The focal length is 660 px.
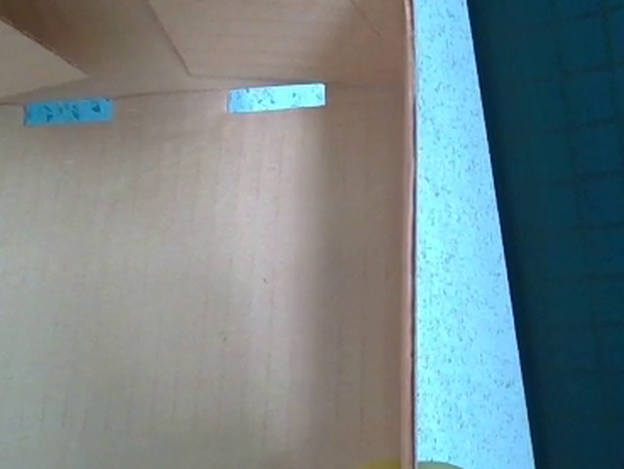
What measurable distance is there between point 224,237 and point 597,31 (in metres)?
0.40

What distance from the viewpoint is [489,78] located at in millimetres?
489

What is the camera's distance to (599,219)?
0.46 metres

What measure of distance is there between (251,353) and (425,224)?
0.25m

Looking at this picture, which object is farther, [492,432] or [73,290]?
[492,432]

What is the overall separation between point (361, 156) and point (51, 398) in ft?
0.25

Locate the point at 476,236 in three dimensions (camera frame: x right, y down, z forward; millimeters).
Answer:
(109, 1, 431)

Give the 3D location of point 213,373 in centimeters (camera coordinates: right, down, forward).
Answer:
(-1.8, 2.6, 12.7)

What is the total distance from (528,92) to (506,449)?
258 millimetres

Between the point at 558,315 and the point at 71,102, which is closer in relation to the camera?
the point at 71,102

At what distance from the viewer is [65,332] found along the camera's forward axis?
0.14m

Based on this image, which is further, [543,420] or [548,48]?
[543,420]

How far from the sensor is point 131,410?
0.13 metres

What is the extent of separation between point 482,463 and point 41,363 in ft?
1.09

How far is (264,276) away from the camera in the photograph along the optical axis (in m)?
0.13

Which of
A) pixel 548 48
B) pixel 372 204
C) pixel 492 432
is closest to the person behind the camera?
pixel 372 204

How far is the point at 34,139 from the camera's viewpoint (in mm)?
148

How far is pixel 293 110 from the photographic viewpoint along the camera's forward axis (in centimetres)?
13.7

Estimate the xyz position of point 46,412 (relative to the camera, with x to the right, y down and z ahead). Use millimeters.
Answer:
(-50, 34, 132)

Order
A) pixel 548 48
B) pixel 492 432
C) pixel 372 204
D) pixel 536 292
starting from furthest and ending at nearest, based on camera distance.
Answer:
pixel 536 292 > pixel 548 48 > pixel 492 432 > pixel 372 204

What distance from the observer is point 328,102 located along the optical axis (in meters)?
0.14

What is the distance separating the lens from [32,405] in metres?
0.13

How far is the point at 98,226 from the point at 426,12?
310 mm
